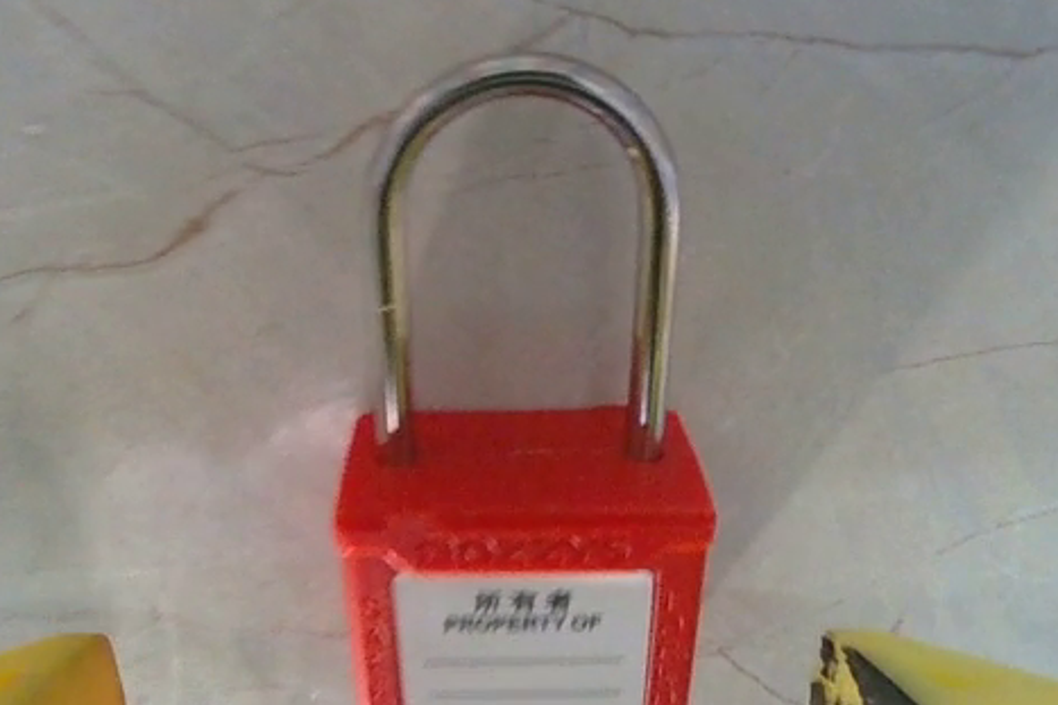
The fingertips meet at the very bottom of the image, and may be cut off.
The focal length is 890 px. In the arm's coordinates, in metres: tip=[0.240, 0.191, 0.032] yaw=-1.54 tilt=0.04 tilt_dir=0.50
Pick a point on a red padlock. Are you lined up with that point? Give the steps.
Red padlock: at (524, 626)
Where the gripper would land: (463, 651)
Offset right in the image ≈ 0.006 m
Offset up in the image ≈ 0.004 m
Image right, in the arm's axes = (cos(yaw), sin(yaw)) = (cos(-1.54), sin(-1.54)) = (0.031, -1.000)
Image up, in the arm's axes = (-sin(yaw), cos(yaw)) = (1.000, 0.031)
Move = offset right · image right + offset up · image up = 0.006 · (0.031, -1.000) + 0.004 · (1.000, 0.031) = (0.004, -0.006) m
New position = tip + move = (0.240, 0.191) + (0.004, -0.006) = (0.244, 0.185) m
Distance to move = √(0.004² + (-0.006)²) = 0.007 m
Lined up (within 0.02 m)? 0.007 < 0.02, so yes
